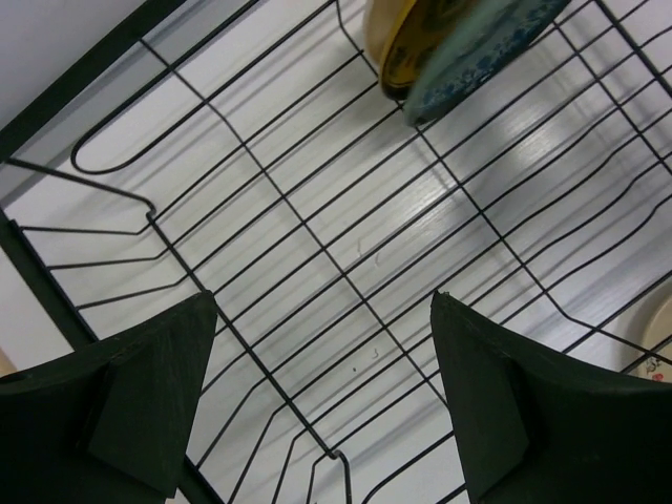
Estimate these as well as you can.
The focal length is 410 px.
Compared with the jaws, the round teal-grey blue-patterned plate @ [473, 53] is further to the right in the image.
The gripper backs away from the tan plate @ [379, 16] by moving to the left.
